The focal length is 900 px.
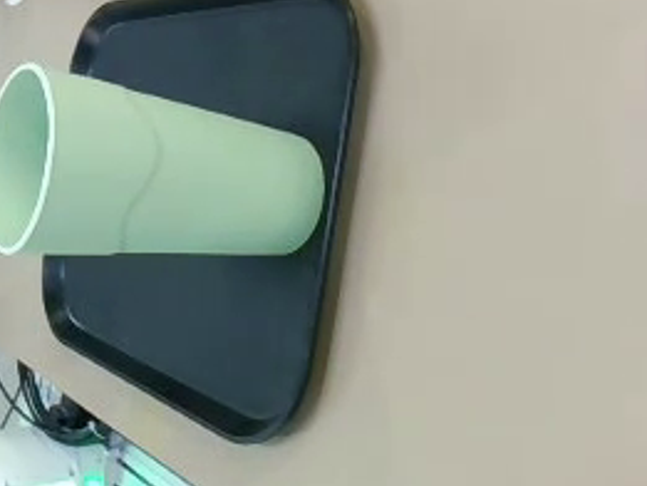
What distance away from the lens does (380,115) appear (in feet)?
1.46

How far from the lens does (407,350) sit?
0.42 metres

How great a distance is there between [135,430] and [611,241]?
37.5cm

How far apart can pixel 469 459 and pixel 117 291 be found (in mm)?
333

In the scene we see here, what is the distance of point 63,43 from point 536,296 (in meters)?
0.53

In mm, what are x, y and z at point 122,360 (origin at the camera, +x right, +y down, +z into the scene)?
(-139, 82, 610)

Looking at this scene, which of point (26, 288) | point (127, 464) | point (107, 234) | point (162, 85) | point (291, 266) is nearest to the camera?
point (107, 234)

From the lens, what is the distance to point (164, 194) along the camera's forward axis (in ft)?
1.31

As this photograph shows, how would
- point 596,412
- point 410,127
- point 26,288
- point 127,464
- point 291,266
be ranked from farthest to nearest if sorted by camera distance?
point 127,464 → point 26,288 → point 291,266 → point 410,127 → point 596,412

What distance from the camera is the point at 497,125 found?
1.278ft

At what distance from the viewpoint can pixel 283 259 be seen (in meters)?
0.49

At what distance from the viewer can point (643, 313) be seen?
327 millimetres

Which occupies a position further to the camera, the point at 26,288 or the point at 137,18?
the point at 26,288

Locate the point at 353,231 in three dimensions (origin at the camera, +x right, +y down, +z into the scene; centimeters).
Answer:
(1.5, -0.6, 45.3)

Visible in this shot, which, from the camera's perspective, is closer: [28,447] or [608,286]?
[608,286]

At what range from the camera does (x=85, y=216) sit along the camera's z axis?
37.8 cm

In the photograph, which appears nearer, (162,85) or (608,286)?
(608,286)

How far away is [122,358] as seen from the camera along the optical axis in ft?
2.00

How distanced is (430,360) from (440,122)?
0.360 ft

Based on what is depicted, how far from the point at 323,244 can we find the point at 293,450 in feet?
0.37

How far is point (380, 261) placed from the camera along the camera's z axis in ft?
1.44

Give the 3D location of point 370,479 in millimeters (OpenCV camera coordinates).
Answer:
(24, 115, 428)

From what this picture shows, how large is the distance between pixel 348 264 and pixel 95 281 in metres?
0.28
